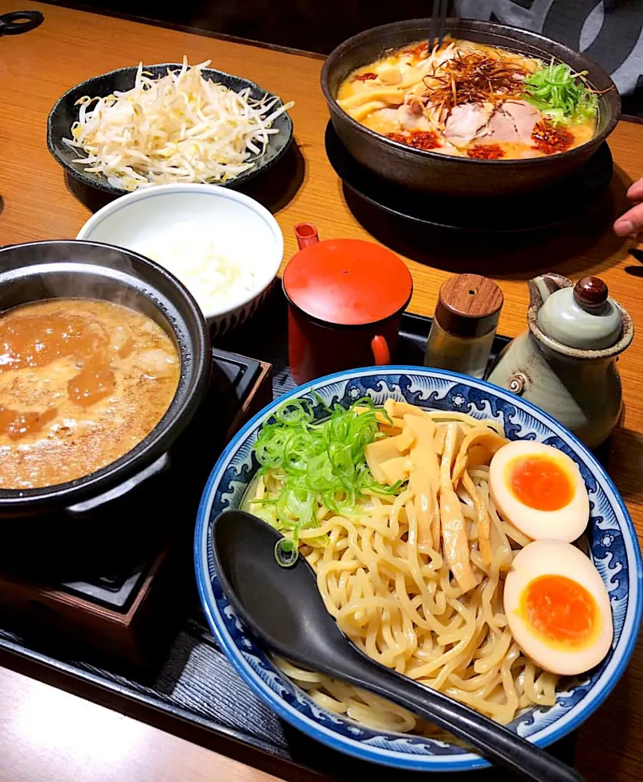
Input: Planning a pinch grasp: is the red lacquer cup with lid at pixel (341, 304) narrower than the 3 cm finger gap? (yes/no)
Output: no
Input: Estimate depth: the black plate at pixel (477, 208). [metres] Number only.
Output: 0.627
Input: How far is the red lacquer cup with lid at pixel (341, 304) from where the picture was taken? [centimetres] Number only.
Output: 52.4
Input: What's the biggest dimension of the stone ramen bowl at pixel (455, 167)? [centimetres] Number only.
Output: 18.9
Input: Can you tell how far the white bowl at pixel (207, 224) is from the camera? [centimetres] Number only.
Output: 64.7
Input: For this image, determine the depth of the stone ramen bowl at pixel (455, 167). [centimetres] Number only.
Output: 59.3
